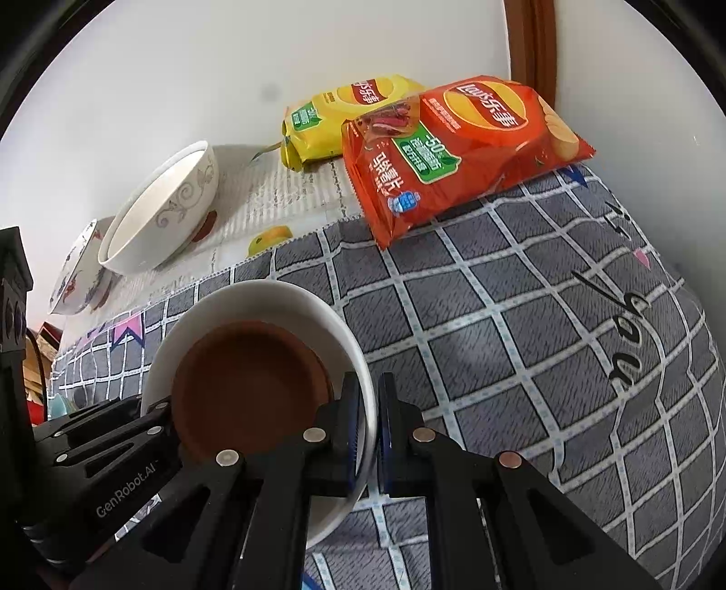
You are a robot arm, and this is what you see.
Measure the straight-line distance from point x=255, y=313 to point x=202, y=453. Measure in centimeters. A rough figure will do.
about 7 centimeters
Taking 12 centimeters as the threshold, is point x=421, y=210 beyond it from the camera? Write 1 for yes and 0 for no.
1
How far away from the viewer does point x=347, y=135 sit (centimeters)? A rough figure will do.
about 18 centimeters
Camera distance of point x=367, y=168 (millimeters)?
about 166 millimeters
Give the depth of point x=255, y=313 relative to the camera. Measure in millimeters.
about 133 millimeters
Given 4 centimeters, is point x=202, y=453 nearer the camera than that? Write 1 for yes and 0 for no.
0
